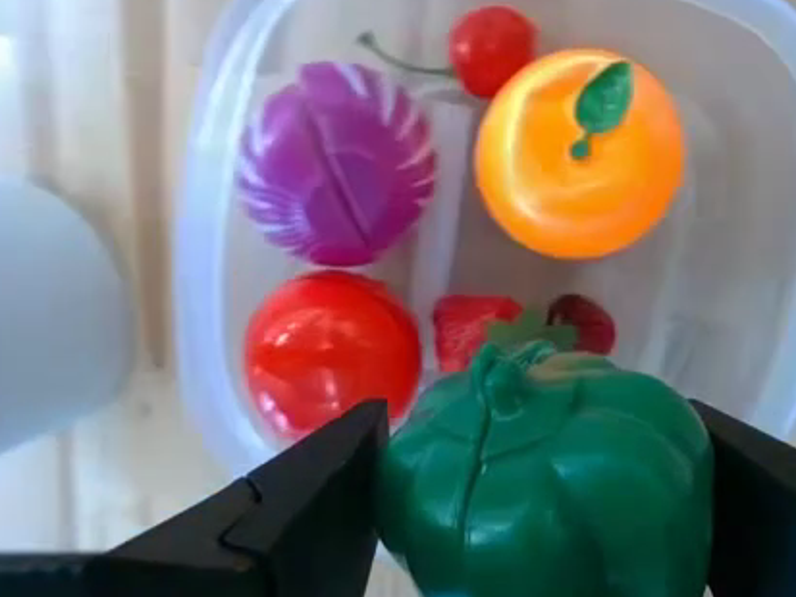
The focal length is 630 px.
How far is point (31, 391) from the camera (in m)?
0.192
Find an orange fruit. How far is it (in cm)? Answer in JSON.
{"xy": [581, 149], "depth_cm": 14.6}
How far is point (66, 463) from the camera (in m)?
0.260
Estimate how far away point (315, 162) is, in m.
0.159
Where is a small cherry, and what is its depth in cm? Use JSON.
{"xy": [494, 47], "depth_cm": 16.7}
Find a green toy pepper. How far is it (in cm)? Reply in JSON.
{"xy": [542, 490], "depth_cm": 7.5}
